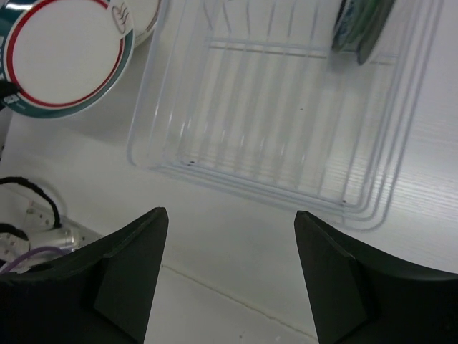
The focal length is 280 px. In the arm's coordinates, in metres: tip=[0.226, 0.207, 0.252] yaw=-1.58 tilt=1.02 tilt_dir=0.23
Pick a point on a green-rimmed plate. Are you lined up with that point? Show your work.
Green-rimmed plate: pixel (67, 49)
Going straight down, the gripper lands at: (299, 210)
Error right in the image: about -0.258 m
Error up in the image: about 0.205 m
Image right, in the arm's axes = (cos(yaw), sin(yaw)) = (cos(-1.58), sin(-1.58)) = (-0.009, -1.000)
Image up, in the arm's axes = (-sin(yaw), cos(yaw)) = (1.000, -0.009)
Move = error right * image right + error up * image up = -0.258 * (-0.009, -1.000) + 0.205 * (1.000, -0.009) = (0.207, 0.256) m
Goal = tip + move = (0.226, 0.207) + (0.207, 0.256) = (0.433, 0.463) m
Length of the move = sqrt(0.207^2 + 0.256^2) = 0.329 m
Lined up (within 0.02 m)? 0.329 >= 0.02, so no
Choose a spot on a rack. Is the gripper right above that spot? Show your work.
Rack: pixel (250, 110)
Going straight down, the gripper lands at: (299, 210)
Error right in the image: about -0.065 m
Error up in the image: about 0.150 m
Image right, in the arm's axes = (cos(yaw), sin(yaw)) = (cos(-1.58), sin(-1.58)) = (-0.009, -1.000)
Image up, in the arm's axes = (-sin(yaw), cos(yaw)) = (1.000, -0.009)
Move = error right * image right + error up * image up = -0.065 * (-0.009, -1.000) + 0.150 * (1.000, -0.009) = (0.151, 0.064) m
Goal = tip + move = (0.226, 0.207) + (0.151, 0.064) = (0.377, 0.271) m
Length of the move = sqrt(0.151^2 + 0.064^2) = 0.164 m
Lined up (within 0.02 m)? 0.164 >= 0.02, so no
